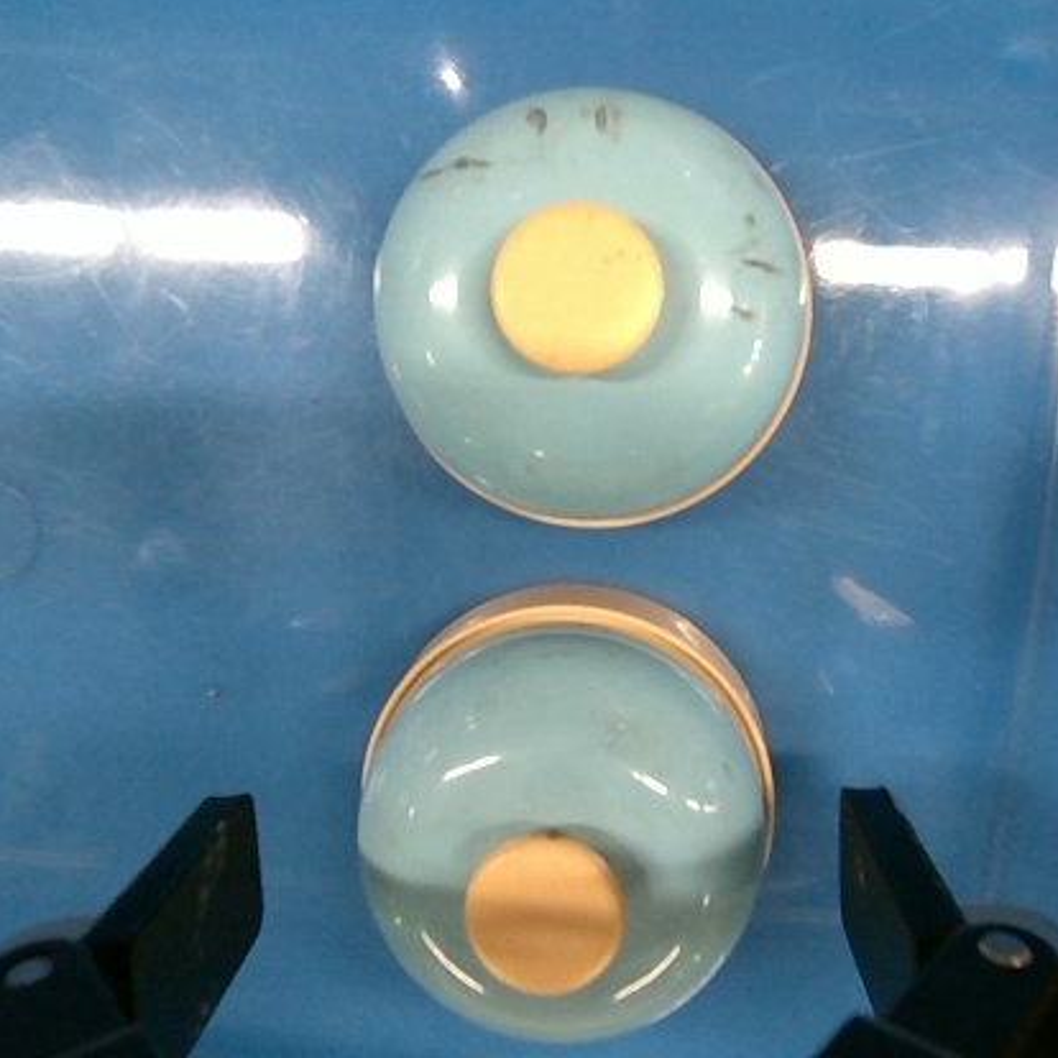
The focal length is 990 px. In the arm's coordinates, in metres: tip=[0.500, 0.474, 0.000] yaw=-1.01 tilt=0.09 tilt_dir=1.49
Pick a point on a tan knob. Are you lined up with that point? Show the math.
Tan knob: at (543, 898)
Where the gripper would land: (549, 808)
Error right in the image ≈ 0.006 m
Error up in the image ≈ 0.007 m (measured in the arm's xy plane; from this camera angle, the point appears below the landing spot)
Image right, in the arm's axes = (cos(yaw), sin(yaw)) = (cos(-1.01), sin(-1.01)) = (0.532, -0.847)
Image up, in the arm's axes = (-sin(yaw), cos(yaw)) = (0.847, 0.532)
Move = error right × image right + error up × image up = 0.006 × (0.532, -0.847) + 0.007 × (0.847, 0.532) = (0.009, -0.001) m
Target = tip + move = (0.500, 0.474) + (0.009, -0.001) = (0.509, 0.473) m
Distance to move = √(0.009² + (-0.001)²) = 0.009 m
Lined up (within 0.02 m)? 0.009 < 0.02, so yes
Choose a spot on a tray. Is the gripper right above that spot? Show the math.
Tray: at (129, 535)
Where the gripper would land: (549, 808)
Error right in the image ≈ -0.069 m
Error up in the image ≈ 0.046 m
Image right, in the arm's axes = (cos(yaw), sin(yaw)) = (cos(-1.01), sin(-1.01)) = (0.532, -0.847)
Image up, in the arm's axes = (-sin(yaw), cos(yaw)) = (0.847, 0.532)
Move = error right × image right + error up × image up = -0.069 × (0.532, -0.847) + 0.046 × (0.847, 0.532) = (0.002, 0.083) m
Target = tip + move = (0.500, 0.474) + (0.002, 0.083) = (0.502, 0.557) m
Distance to move = √(0.002² + 0.083²) = 0.083 m
Lined up (within 0.02 m)? 0.083 ≥ 0.02, so no
